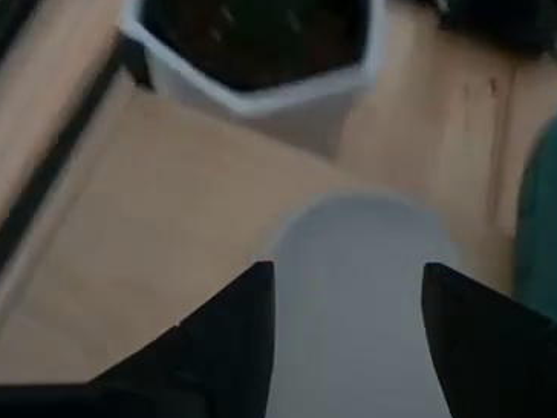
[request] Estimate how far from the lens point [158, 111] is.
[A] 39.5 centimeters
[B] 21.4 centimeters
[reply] [B]
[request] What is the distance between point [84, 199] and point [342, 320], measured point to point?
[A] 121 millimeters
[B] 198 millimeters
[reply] [A]
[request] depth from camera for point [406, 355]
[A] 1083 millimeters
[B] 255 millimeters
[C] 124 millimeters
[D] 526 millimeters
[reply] [C]
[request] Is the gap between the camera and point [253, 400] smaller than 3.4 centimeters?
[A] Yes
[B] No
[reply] [B]
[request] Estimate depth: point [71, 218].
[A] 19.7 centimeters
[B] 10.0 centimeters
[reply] [A]
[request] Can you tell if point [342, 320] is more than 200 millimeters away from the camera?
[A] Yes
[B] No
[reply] [B]
